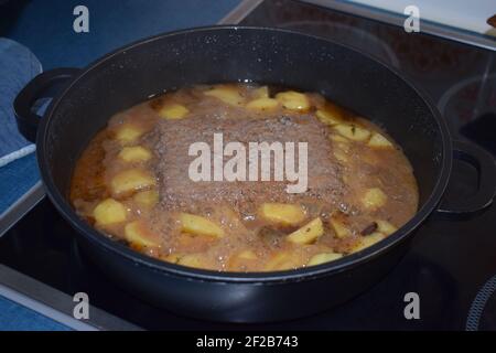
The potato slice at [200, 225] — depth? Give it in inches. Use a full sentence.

The potato slice at [200, 225] appears at a camera distance of 29.6 inches.

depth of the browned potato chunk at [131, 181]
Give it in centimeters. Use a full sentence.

The depth of the browned potato chunk at [131, 181] is 79.1 centimeters.

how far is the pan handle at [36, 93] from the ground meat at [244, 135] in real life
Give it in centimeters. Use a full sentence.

The real-world distance between the ground meat at [244, 135] and the pan handle at [36, 93] is approximately 16.8 centimeters.

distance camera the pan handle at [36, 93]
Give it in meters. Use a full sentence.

Relative to the camera, the pan handle at [36, 93] sits at a depth of 0.796 meters.

